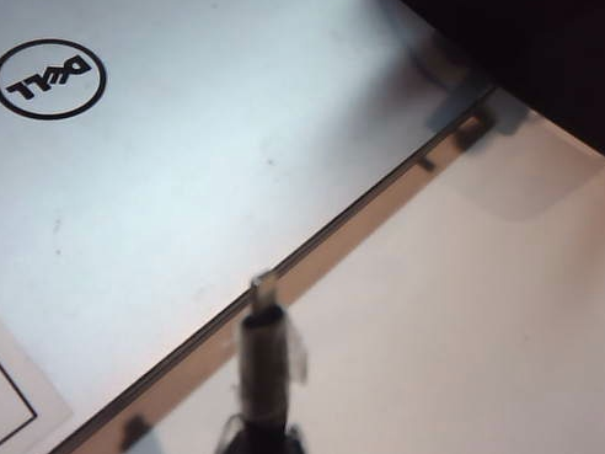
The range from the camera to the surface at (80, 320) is 17.6 cm.
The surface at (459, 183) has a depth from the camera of 25.4 cm.
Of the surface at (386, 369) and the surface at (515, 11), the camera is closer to the surface at (386, 369).
